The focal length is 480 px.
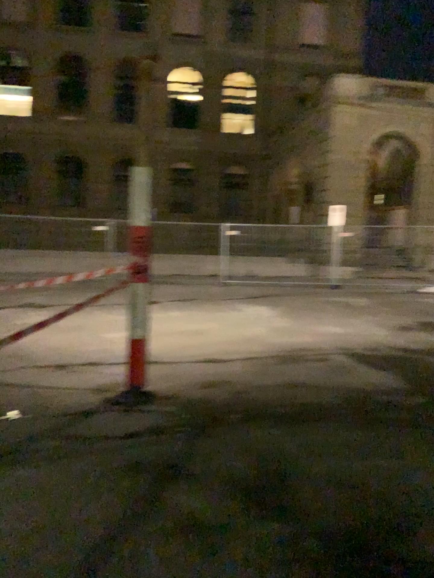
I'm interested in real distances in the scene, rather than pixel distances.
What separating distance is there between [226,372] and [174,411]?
1166 mm

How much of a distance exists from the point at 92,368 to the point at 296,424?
2.32 metres

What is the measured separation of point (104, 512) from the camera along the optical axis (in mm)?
2412

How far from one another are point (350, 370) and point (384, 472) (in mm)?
2144

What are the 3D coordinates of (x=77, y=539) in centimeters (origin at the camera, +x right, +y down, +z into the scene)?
(-63, 117, 219)

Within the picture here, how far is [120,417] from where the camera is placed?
369 cm

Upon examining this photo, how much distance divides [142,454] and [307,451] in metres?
1.06

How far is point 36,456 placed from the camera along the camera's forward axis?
3021mm

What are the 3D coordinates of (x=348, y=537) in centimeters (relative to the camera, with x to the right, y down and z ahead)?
(61, 118, 224)

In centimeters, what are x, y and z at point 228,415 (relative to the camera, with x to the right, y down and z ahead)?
(10, 105, 380)

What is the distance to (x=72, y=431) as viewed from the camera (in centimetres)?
341

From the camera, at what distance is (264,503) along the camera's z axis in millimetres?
2514

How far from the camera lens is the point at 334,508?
8.09 feet

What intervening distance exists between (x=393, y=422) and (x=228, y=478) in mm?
1578

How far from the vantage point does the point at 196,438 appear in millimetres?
3334

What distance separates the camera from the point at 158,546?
215cm

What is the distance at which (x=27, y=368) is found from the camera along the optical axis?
483 cm
